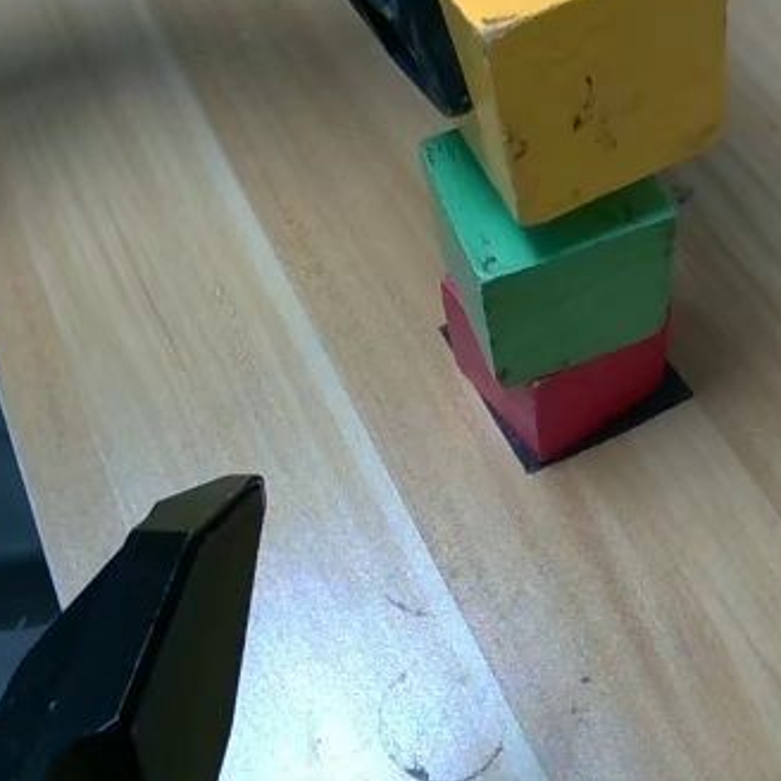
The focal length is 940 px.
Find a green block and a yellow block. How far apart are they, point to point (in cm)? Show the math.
Green block: at (567, 289), depth: about 18.8 cm
Yellow block: at (584, 1), depth: about 14.0 cm
Offset across the image: about 3.4 cm
Depth offset = 18.8 - 14.0 = 4.8 cm
Distance = sqrt(offset across the image^2 + depth offset^2) = sqrt(3.4^2 + 4.8^2) = 5.9 cm
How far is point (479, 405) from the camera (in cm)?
25.0
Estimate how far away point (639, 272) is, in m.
0.191
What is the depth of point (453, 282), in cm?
21.9
